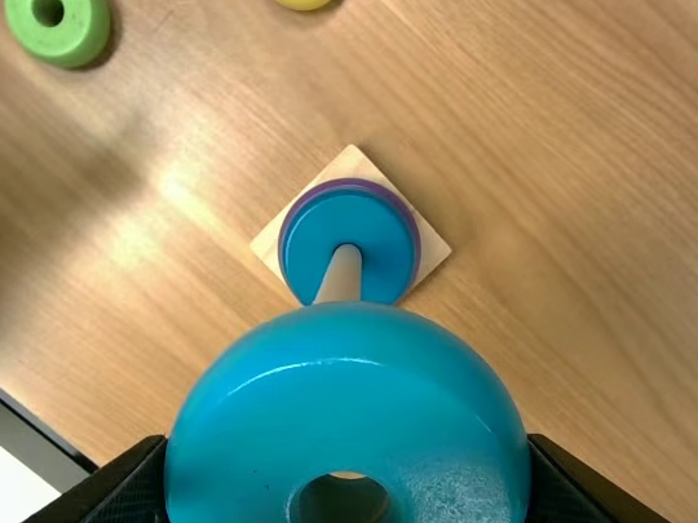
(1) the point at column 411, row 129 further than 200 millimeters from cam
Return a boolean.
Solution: true
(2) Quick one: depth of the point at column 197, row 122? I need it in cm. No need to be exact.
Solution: 30 centimeters
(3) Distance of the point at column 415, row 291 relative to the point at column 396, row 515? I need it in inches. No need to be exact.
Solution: 9 inches
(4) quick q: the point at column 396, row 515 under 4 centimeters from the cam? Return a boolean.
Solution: false
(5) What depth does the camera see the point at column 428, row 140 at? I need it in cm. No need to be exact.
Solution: 30 centimeters
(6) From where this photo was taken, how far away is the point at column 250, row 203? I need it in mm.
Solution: 303 millimeters
